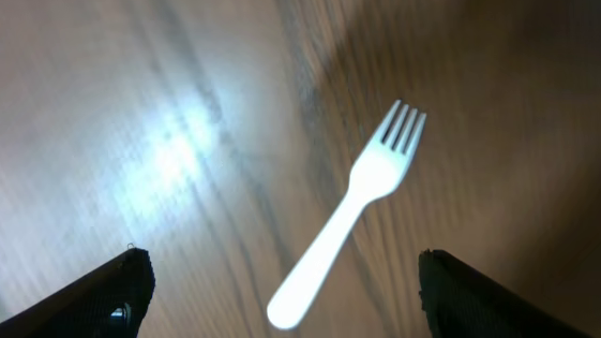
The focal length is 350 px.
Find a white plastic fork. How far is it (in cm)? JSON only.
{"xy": [382, 161], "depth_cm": 18.1}
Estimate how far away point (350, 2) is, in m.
0.171
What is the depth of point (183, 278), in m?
0.226
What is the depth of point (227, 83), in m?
0.187
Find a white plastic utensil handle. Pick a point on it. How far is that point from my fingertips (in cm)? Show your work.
Where the fingertips would meet: pixel (278, 269), depth ≈ 9.5 cm
White plastic utensil handle: pixel (297, 291), depth ≈ 21.9 cm
Ahead = object depth − fingertip depth = 21.9 − 9.5 = 12.4 cm
Right of the fingertips ≈ 1.0 cm
Down from the fingertips ≈ 5.8 cm
Total distance = √(ahead² + right² + down²) = √(12.4² + 1.0² + 5.8²) = 13.7 cm
